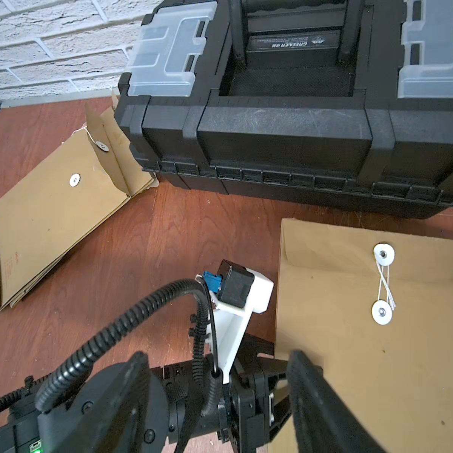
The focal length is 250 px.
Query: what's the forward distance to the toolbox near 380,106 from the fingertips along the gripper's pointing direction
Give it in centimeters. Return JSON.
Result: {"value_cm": 16.8}
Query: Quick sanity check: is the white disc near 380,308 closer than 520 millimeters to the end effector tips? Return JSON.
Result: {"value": true}
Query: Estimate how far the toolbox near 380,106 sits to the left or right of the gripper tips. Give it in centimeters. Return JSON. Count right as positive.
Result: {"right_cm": 13.1}
